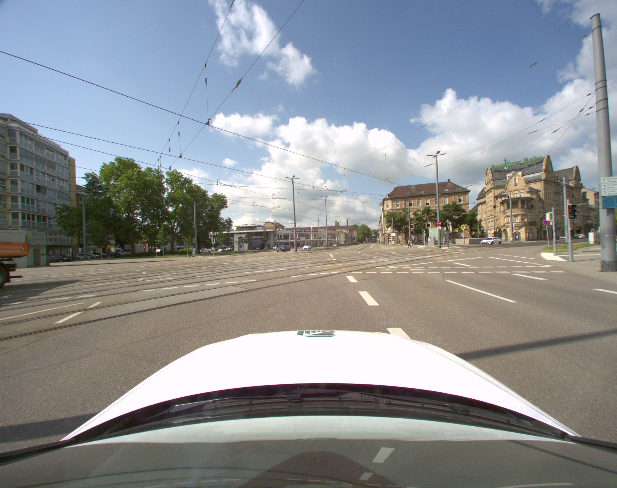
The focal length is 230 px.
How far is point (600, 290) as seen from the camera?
257 inches

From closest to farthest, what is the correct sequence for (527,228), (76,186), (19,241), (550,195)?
(19,241)
(76,186)
(527,228)
(550,195)

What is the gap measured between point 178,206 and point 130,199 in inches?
886

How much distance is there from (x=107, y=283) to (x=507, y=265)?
19804mm

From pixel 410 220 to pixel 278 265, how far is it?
6035cm

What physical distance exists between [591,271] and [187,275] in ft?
61.7

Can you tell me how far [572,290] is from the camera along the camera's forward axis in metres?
6.51

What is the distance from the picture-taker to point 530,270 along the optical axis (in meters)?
10.4

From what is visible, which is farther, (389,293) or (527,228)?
(527,228)

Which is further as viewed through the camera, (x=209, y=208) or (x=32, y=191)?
(x=209, y=208)

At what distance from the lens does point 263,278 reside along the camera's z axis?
32.8 feet

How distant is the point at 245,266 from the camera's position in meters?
16.9

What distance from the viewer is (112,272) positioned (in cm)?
1655

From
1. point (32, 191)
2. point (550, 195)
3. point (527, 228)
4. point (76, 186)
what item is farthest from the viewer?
point (550, 195)

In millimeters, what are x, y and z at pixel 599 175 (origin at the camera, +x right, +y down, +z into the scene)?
(11787, -2718, 9493)

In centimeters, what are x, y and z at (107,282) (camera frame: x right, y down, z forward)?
(-998, 189, 1122)

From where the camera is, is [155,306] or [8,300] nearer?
[155,306]

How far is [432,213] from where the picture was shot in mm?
69256

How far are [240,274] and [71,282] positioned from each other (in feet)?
28.1

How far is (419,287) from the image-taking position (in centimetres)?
726

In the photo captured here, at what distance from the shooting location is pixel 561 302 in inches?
209

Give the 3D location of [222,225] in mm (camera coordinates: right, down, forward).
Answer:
(-25123, -4649, 64421)

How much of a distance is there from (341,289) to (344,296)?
3.12 ft
